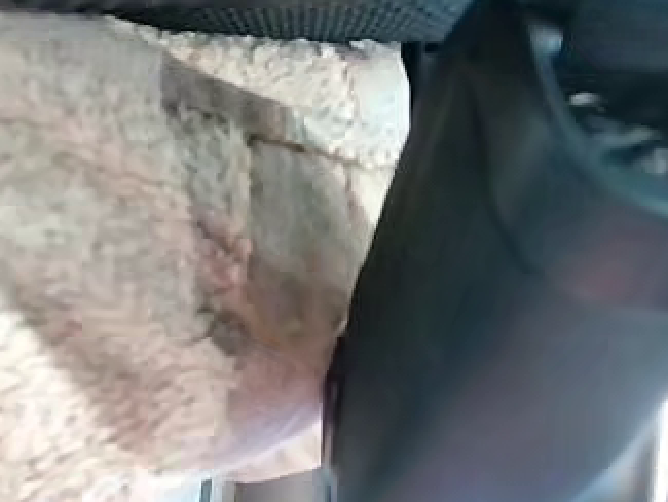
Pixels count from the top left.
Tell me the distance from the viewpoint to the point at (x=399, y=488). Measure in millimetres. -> 85 millimetres, roughly.
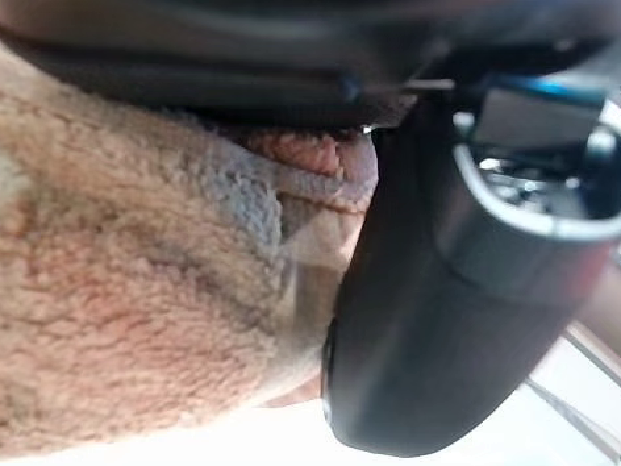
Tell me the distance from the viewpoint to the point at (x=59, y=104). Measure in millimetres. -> 62 millimetres, roughly.
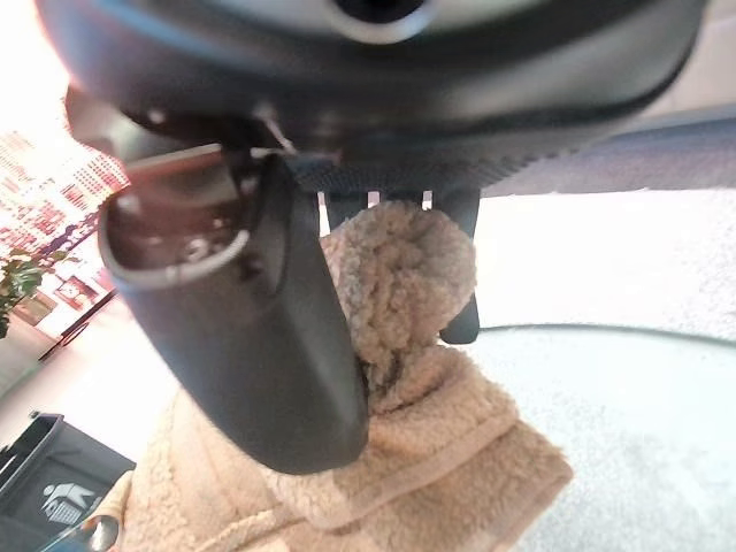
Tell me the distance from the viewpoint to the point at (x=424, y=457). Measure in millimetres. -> 86 millimetres, roughly.
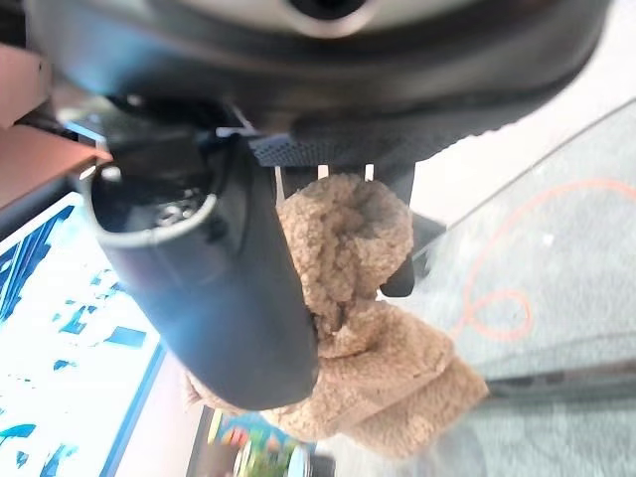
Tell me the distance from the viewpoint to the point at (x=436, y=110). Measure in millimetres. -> 52 millimetres, roughly.
